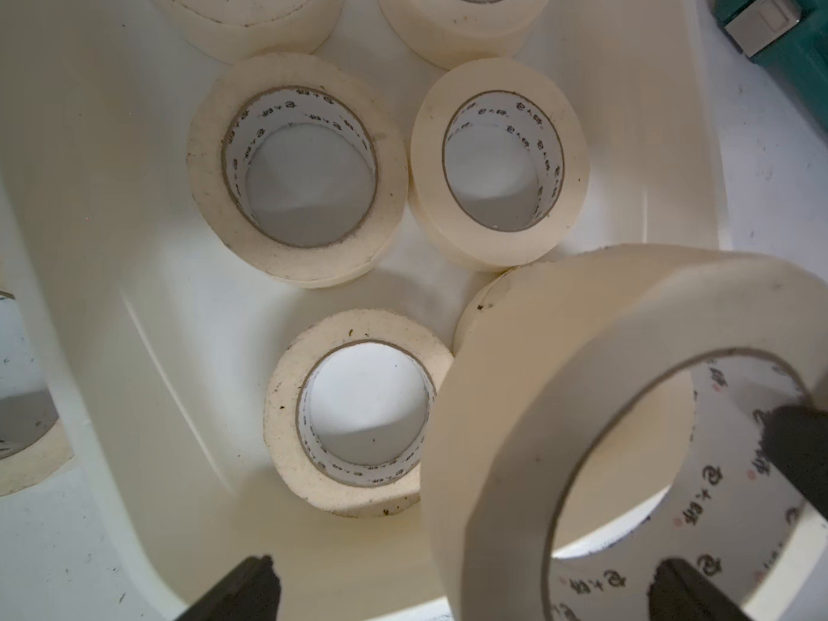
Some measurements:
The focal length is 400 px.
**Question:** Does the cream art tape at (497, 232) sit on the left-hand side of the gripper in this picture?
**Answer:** no

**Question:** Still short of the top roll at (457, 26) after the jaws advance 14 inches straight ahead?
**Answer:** no

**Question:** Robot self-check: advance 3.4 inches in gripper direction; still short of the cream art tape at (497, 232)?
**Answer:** yes

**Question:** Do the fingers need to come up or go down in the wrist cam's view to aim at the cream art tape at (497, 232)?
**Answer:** up

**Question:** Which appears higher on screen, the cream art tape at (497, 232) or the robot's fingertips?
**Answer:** the cream art tape at (497, 232)

